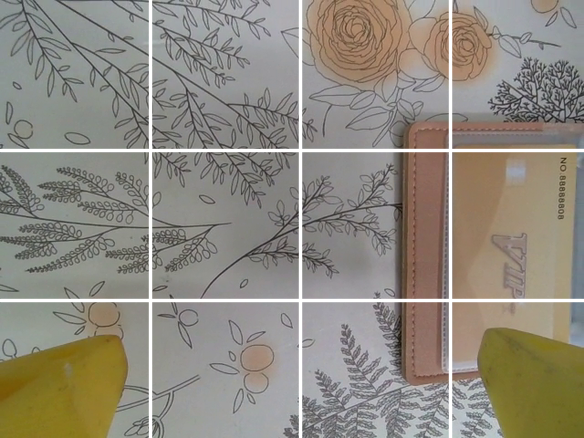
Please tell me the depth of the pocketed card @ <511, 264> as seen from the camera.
14.2 cm.
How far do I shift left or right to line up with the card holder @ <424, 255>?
Right 5.0 cm.
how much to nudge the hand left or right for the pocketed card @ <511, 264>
Right 8.5 cm.
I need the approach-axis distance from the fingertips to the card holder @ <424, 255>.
5.2 cm.
